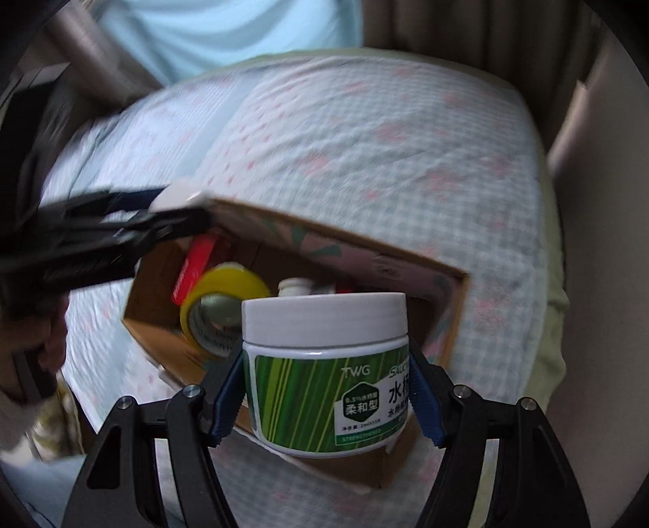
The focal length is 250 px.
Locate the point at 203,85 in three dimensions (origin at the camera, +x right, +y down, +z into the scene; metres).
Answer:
(-0.347, -0.550, 0.490)

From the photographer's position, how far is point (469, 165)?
271 millimetres

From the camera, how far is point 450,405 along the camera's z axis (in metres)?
0.066

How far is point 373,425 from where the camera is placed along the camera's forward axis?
68 mm

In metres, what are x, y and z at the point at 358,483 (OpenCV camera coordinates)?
(0.023, 0.140, 0.124)

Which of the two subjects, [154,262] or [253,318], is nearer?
[253,318]

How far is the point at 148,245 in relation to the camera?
95 millimetres

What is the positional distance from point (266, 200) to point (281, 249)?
0.296 ft

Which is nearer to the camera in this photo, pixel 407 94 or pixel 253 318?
pixel 253 318

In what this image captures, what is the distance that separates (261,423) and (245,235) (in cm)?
24.8

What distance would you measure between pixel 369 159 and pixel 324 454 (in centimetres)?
32.8

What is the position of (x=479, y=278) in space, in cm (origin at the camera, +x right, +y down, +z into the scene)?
(16.9, 0.1, 23.3)

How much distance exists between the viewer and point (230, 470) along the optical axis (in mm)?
224

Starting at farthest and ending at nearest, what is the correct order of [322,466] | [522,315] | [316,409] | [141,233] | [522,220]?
[522,220] > [522,315] > [322,466] > [141,233] > [316,409]

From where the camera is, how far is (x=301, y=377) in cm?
6.6

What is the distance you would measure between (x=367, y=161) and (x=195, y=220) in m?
0.250

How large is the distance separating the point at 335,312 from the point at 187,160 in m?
0.496

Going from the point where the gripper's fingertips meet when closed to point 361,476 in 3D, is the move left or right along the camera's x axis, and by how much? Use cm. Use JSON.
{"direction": "right", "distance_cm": 2.5}

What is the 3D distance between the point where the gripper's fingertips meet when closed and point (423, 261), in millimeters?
89

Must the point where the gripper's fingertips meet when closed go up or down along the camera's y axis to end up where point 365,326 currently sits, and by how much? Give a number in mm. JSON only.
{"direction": "up", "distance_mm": 22}

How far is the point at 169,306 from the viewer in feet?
0.909

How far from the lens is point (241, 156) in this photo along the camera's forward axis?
0.361m

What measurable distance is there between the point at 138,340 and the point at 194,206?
171 mm

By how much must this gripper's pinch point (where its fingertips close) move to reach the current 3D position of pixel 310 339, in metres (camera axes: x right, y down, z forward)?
(-0.005, -0.019, -0.062)

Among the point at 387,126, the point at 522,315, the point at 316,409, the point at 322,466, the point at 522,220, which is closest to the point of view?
the point at 316,409

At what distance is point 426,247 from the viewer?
0.256m

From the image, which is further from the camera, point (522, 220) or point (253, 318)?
point (522, 220)
